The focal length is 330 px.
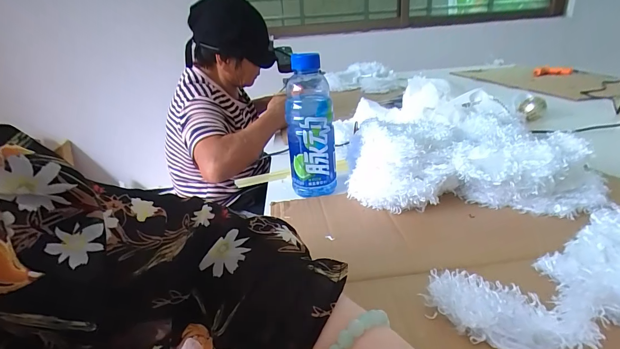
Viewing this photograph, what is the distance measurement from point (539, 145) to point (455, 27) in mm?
2128

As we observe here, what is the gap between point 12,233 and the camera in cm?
16.0

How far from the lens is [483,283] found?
0.935 feet

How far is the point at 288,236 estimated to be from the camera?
0.262 metres

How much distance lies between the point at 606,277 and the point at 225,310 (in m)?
0.295

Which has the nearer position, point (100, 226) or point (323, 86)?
point (100, 226)

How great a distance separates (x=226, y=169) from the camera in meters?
0.734

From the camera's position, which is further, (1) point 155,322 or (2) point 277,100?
(2) point 277,100

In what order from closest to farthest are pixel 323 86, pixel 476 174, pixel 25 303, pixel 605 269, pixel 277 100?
pixel 25 303
pixel 605 269
pixel 476 174
pixel 323 86
pixel 277 100

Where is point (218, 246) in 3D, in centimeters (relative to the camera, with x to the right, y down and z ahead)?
(-6.7, 5.3, 24.5)

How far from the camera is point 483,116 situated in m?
0.551

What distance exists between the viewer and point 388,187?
0.426 metres

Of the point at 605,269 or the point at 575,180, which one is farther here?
the point at 575,180

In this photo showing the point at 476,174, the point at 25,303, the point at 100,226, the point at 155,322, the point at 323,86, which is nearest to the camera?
the point at 25,303

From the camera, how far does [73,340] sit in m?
0.178

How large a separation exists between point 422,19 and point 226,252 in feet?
9.167

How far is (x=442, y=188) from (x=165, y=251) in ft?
1.159

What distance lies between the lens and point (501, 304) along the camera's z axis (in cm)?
26.6

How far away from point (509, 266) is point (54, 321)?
0.379m

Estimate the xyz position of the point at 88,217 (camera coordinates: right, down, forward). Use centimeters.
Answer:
(-12.4, 2.4, 18.6)

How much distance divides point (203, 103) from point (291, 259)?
673 mm

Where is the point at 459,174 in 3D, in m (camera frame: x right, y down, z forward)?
(0.197, 0.000, 0.438)

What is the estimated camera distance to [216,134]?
761 mm
